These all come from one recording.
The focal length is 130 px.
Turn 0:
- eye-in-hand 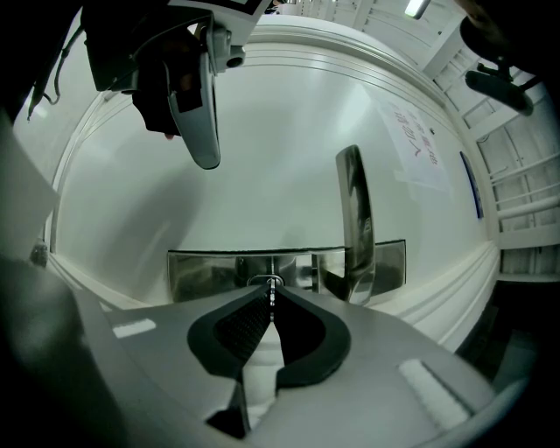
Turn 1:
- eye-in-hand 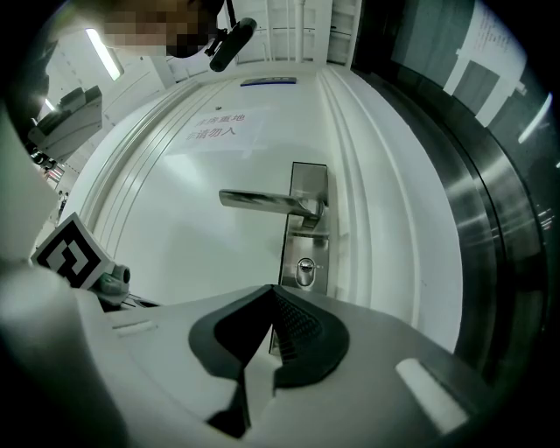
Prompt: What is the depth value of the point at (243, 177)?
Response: 25.3 centimetres

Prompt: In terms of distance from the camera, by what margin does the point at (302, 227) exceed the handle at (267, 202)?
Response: 3.7 centimetres

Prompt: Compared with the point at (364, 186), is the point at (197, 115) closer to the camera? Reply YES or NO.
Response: NO

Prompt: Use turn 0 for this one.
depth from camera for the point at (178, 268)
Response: 13.5 centimetres

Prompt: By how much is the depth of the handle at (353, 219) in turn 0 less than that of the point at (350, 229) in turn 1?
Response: 7.9 centimetres

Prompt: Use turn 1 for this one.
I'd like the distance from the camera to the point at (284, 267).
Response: 17.9 centimetres

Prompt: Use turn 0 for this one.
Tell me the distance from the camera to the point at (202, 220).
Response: 15.2 centimetres

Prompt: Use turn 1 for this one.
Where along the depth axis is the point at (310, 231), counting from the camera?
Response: 18.9 centimetres

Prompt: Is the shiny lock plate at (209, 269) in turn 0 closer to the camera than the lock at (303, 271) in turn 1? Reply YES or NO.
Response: YES

